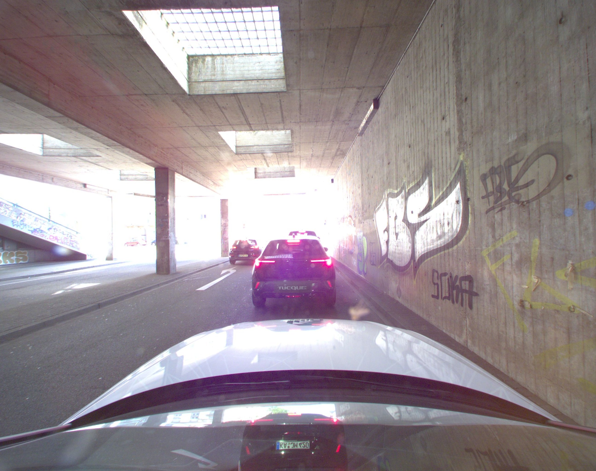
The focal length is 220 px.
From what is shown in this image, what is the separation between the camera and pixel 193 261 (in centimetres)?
1377

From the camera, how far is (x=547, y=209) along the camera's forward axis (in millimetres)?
1858

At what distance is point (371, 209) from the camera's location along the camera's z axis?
6479 millimetres

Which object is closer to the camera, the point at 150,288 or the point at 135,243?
the point at 150,288

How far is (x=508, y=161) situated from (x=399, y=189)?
243 centimetres

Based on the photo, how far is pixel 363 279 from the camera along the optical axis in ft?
23.1

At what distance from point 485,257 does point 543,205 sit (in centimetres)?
80

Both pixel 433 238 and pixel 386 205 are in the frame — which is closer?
pixel 433 238

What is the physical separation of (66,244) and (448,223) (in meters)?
20.4

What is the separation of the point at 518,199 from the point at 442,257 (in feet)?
4.34

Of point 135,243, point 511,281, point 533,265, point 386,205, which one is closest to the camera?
point 533,265

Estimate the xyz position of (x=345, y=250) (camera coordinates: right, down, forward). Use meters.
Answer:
(2.02, 0.77, 10.41)

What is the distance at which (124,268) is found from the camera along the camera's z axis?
451 inches

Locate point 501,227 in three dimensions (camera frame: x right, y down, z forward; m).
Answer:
(2.04, -0.07, 2.28)

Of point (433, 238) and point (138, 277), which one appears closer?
point (433, 238)

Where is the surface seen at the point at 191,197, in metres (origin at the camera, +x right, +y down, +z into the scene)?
(-8.79, -2.89, 17.70)

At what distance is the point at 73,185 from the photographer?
1303cm

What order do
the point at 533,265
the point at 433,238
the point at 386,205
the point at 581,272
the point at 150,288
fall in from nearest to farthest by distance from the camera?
the point at 581,272
the point at 533,265
the point at 433,238
the point at 386,205
the point at 150,288

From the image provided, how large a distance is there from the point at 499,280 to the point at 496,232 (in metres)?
0.49

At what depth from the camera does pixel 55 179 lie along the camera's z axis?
39.4ft

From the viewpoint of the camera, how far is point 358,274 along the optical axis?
316 inches

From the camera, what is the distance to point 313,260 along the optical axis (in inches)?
177

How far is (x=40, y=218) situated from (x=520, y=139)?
2030cm
